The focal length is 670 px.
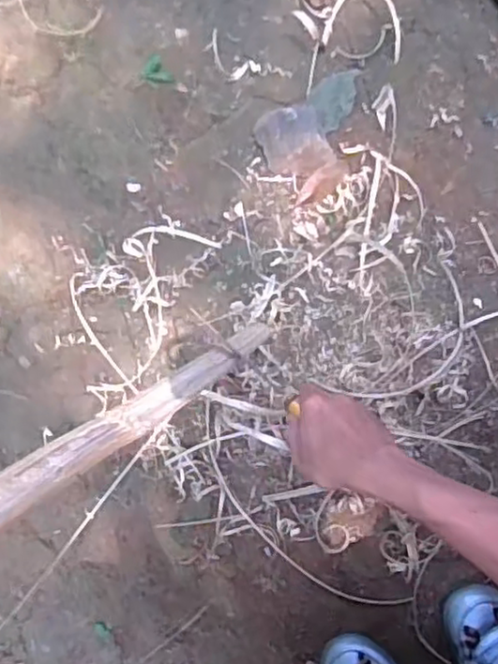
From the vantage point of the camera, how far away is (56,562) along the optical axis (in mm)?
783

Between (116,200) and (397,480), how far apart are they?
0.554 meters

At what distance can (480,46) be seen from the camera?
84.6 cm

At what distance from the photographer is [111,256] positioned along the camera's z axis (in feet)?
2.751

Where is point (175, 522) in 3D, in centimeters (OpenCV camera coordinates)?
(-8.4, 22.2, 76.5)

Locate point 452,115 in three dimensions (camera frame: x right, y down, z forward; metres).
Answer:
(0.247, -0.255, 0.829)

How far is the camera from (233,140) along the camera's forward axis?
0.867m

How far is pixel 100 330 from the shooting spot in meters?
0.828

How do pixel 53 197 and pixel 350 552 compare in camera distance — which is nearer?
pixel 350 552

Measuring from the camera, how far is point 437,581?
2.288ft

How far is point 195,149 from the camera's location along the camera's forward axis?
2.871 feet

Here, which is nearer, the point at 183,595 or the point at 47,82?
the point at 183,595

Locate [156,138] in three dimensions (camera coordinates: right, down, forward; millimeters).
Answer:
(-107, -227, 889)

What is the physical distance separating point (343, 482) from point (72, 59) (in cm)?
67.6

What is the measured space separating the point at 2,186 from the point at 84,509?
40.7 cm

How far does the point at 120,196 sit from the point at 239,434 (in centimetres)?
33.2

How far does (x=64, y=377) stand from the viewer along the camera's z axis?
82.9 centimetres

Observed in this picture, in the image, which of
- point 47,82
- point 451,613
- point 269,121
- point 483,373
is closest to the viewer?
point 451,613

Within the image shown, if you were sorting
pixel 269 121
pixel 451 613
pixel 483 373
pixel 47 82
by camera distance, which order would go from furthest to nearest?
pixel 47 82, pixel 269 121, pixel 483 373, pixel 451 613

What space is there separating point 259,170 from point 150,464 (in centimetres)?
37.3

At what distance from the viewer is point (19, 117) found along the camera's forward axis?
3.012 ft

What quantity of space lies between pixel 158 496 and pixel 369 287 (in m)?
0.347
